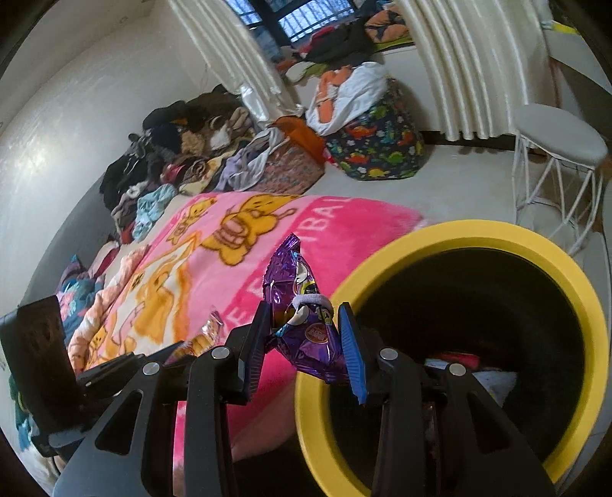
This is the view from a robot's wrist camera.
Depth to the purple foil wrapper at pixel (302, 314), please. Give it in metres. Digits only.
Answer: 0.109
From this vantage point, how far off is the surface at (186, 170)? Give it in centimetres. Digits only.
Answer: 153.6
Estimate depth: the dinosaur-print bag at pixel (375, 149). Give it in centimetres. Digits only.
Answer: 102.8
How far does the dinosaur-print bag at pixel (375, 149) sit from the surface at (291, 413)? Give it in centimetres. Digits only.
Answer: 111.7
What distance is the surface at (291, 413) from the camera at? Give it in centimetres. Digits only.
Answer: 19.5
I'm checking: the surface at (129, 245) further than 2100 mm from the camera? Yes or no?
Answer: No.
